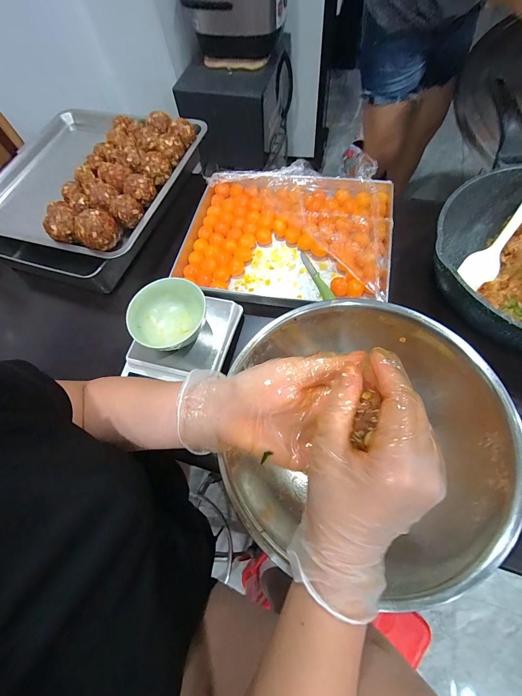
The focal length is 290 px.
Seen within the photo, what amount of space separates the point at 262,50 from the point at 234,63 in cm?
11.7

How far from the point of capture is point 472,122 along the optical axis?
94.2 cm

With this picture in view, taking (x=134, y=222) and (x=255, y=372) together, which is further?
(x=134, y=222)

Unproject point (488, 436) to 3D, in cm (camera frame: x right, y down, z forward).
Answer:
(25.2, 9.8, 32.4)

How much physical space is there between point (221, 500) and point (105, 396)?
3.099 feet

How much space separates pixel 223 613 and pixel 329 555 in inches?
11.11

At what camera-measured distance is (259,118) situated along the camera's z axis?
1.12 meters

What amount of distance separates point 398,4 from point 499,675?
191.8cm

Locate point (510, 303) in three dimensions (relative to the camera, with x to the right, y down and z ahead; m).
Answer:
(0.371, -0.066, 0.435)

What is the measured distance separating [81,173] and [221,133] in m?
0.79

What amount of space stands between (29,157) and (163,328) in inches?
23.37

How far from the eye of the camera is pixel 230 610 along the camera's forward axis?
366 millimetres

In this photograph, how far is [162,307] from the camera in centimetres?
45.4

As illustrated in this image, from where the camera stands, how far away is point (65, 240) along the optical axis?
516 millimetres

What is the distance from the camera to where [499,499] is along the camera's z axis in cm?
29.0

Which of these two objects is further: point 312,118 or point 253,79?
point 312,118

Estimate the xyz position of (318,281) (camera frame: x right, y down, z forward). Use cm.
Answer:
(10.3, -11.9, 52.0)

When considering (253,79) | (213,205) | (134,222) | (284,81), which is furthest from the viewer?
(284,81)

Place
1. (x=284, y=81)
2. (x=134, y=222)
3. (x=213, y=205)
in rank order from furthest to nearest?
(x=284, y=81) > (x=213, y=205) > (x=134, y=222)

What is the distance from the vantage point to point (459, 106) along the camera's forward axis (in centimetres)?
93.7

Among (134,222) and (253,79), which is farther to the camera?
(253,79)

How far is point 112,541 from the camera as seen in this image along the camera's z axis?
0.660ft

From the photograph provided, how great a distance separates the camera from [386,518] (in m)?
0.17
